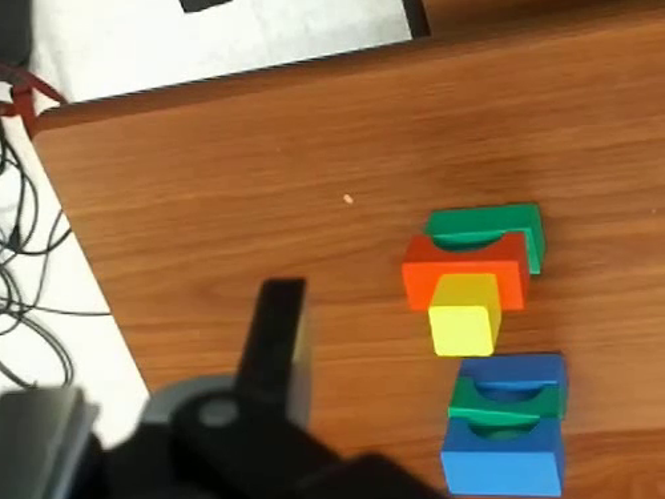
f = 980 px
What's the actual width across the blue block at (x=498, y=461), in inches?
roughly 1.3 in
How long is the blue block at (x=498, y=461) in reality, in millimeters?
roughly 64 mm
